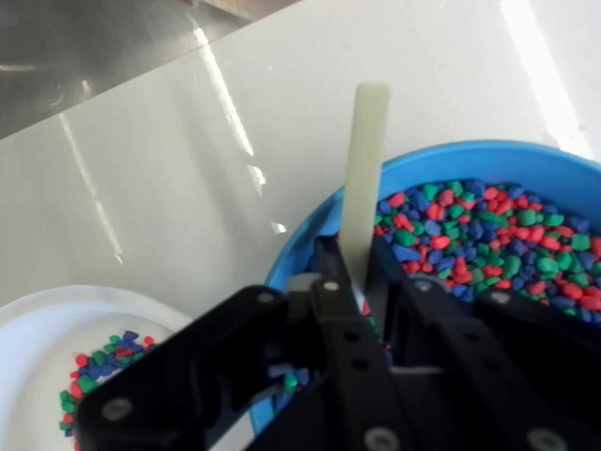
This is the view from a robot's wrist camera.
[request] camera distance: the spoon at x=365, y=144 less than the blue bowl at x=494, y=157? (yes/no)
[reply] yes
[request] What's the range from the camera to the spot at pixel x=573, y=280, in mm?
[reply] 198 mm
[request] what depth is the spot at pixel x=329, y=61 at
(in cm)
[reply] 23 cm
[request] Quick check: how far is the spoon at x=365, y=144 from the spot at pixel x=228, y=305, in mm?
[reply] 70 mm
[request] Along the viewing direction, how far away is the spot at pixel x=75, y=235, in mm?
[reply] 239 mm
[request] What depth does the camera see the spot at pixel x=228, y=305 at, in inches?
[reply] 5 in
